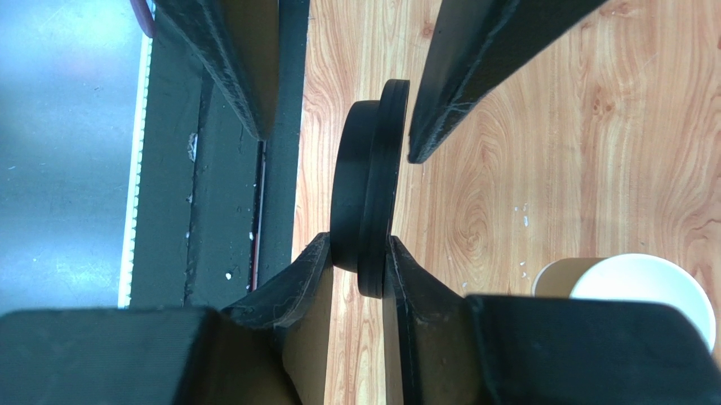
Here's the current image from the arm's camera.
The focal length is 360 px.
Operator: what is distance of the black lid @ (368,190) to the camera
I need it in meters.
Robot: 0.118
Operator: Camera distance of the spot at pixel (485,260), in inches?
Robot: 12.9
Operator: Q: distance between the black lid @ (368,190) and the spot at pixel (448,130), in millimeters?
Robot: 35
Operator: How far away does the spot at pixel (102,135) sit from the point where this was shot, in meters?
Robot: 0.360
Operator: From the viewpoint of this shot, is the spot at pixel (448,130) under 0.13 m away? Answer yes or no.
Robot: Yes.
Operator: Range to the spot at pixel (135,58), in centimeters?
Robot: 36.0
